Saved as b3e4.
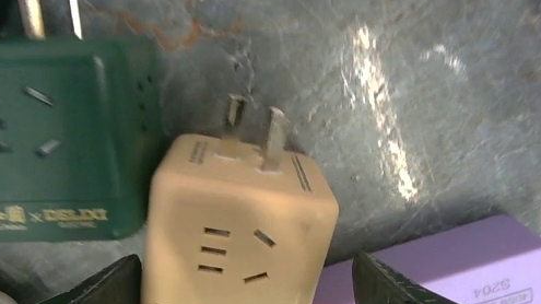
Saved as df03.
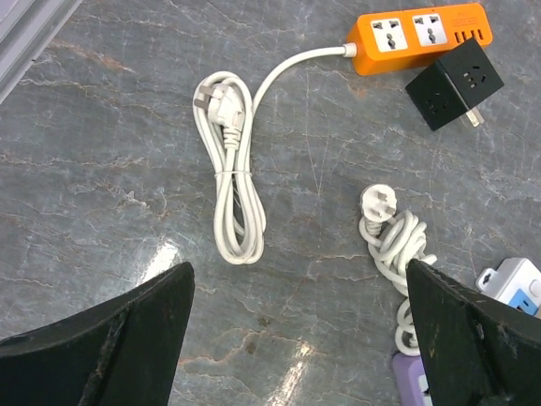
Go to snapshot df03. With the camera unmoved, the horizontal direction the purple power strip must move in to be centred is left.
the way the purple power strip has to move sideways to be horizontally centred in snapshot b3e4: left.
